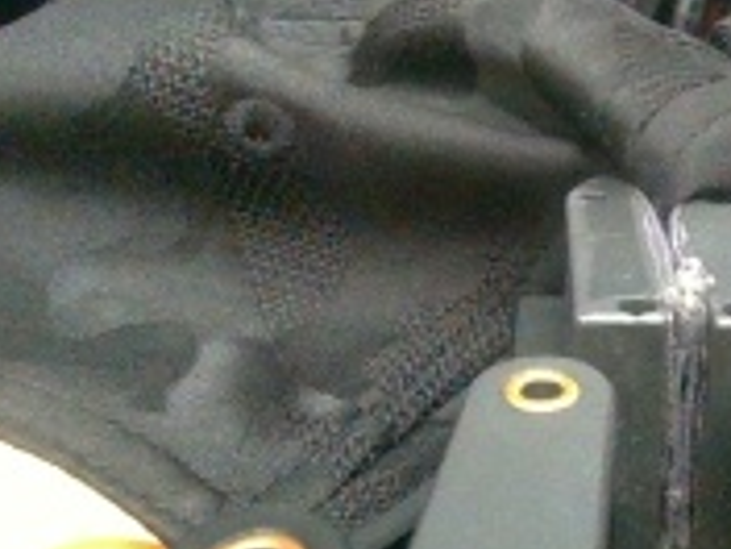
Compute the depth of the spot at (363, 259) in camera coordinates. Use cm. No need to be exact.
About 15cm.
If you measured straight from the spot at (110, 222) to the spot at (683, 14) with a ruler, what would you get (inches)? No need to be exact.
It comes to 77in.
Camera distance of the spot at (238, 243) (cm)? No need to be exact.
15cm.
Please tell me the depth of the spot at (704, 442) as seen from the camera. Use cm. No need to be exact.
Looks like 8cm.
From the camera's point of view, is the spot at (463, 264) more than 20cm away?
no
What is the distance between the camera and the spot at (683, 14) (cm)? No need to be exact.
Its depth is about 188cm.
